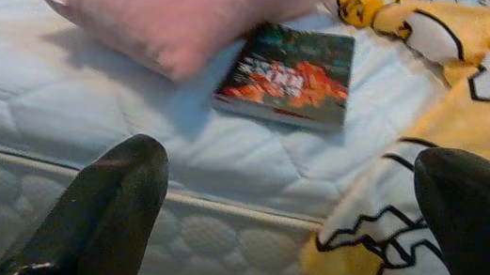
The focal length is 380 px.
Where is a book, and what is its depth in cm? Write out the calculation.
Location: (288, 77)
Edges: (234, 66), (348, 85)
Size in pixels = √((348 - 234)² + (85 - 66)²) = 116 px
Real size ≈ 13.6 cm
Distance from the camera = focal length · real size / size in pixels = 380 · 13.6 / 116 = 44.6 cm
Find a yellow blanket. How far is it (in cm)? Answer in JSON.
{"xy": [373, 255], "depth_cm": 36.4}
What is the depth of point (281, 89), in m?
0.427
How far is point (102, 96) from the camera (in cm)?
43.3
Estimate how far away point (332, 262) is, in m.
0.372
